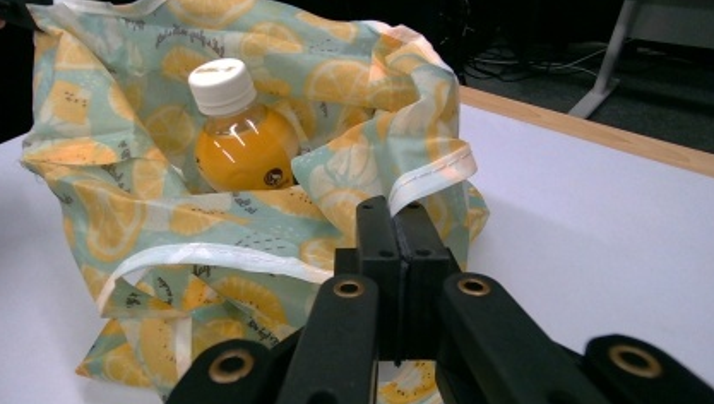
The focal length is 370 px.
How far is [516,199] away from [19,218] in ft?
1.652

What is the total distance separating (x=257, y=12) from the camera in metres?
0.206

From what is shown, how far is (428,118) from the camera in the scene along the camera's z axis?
0.135 m

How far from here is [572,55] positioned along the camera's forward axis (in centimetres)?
177.0

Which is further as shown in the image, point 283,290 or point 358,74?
point 358,74

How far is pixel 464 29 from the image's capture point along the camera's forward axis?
1816 millimetres

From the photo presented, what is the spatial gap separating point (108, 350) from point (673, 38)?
5.912ft

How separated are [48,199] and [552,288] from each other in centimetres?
50.7

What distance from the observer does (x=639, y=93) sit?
1557 mm

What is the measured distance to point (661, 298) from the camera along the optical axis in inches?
9.75

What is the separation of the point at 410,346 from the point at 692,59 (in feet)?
7.187

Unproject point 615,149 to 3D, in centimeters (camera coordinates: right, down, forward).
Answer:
(24.6, -5.0, 35.3)

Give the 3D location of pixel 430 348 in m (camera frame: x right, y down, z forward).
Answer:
(0.016, 0.031, 0.080)

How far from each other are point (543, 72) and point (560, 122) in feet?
5.196

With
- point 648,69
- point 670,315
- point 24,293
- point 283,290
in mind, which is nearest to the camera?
point 283,290

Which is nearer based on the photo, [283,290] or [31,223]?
[283,290]

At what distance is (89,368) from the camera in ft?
0.797

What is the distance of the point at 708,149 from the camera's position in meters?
1.281

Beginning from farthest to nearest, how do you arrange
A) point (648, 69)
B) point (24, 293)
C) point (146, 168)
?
point (648, 69)
point (24, 293)
point (146, 168)

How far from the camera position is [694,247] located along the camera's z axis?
0.889 ft

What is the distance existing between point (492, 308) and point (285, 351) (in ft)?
0.119

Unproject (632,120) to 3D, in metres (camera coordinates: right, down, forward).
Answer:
(1.076, -0.318, 1.444)

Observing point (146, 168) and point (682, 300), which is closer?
point (146, 168)
